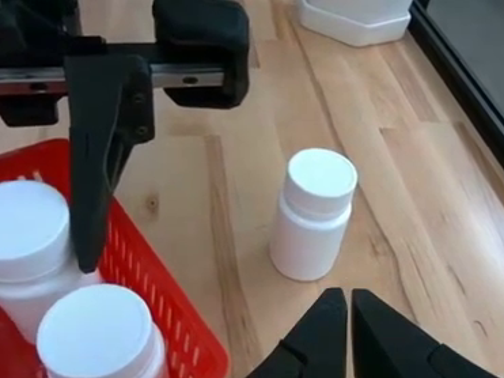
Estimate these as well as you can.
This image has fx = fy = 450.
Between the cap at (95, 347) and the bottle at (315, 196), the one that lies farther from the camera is the bottle.
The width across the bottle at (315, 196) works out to 3.7 centimeters.
